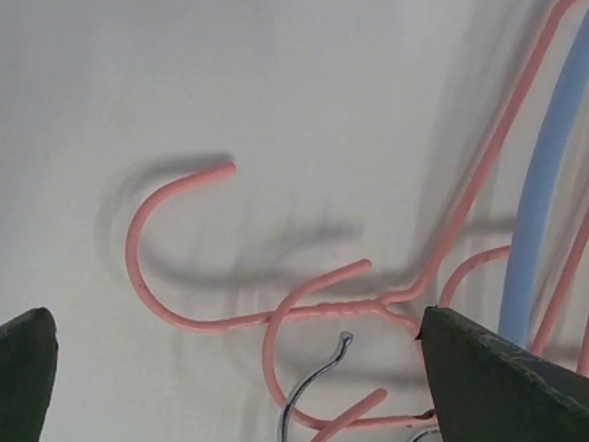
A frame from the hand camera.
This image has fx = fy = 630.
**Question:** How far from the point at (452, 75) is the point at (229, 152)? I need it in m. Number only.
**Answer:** 0.092

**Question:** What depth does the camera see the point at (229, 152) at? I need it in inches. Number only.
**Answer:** 8.6

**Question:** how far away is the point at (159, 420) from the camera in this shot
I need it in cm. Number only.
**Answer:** 20.9

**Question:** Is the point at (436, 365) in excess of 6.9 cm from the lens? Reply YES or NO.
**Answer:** YES

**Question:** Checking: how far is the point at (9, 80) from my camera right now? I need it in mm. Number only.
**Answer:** 196

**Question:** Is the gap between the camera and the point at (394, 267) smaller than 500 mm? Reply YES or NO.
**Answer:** YES

